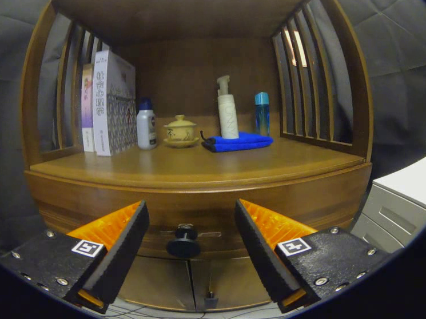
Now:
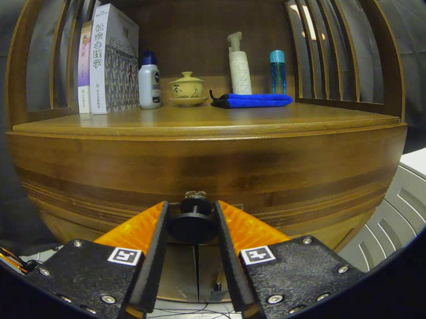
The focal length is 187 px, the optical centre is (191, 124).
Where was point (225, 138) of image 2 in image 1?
[205, 190]
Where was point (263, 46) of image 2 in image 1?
[250, 84]
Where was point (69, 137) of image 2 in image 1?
[82, 184]
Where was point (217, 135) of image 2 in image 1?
[199, 188]
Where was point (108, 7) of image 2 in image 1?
[107, 53]
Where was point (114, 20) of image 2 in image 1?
[113, 67]
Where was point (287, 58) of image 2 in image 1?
[271, 97]
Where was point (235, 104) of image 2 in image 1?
[221, 149]
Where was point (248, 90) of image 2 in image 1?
[235, 131]
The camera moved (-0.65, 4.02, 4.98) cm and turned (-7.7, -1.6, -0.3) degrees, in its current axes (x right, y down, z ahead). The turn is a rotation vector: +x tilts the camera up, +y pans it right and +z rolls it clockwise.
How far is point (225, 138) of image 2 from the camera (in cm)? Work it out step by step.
Match in image 1: (205, 190)
Lens distortion: too large to triangulate
Depth by eye ~ 13.3 cm
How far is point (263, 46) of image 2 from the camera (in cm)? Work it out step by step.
Match in image 1: (250, 84)
Lens distortion: too large to triangulate
Depth by eye ~ 42.2 cm
